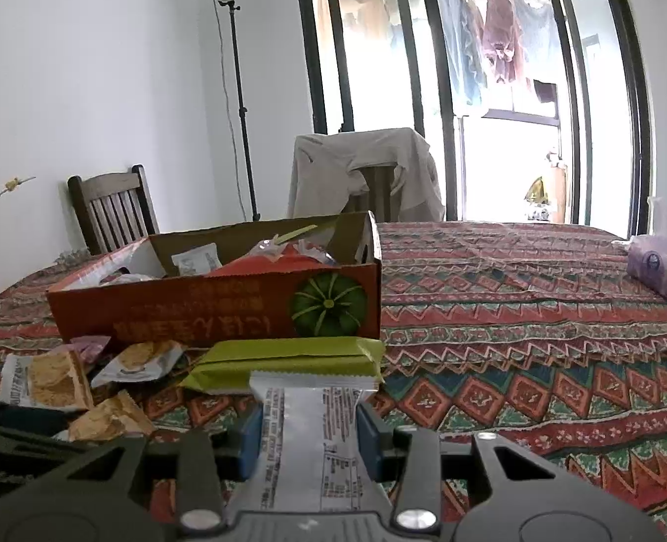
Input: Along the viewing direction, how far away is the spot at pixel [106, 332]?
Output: Roughly 29.4 cm from the viewpoint.
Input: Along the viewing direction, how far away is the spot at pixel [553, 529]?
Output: Roughly 4.3 cm from the viewpoint.
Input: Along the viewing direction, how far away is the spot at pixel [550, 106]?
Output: Roughly 311.2 cm from the viewpoint.
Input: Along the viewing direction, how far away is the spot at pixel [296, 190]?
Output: Roughly 130.4 cm from the viewpoint.
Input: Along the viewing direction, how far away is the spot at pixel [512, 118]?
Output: Roughly 321.7 cm from the viewpoint.
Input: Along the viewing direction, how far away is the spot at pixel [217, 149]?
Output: Roughly 193.9 cm from the viewpoint.
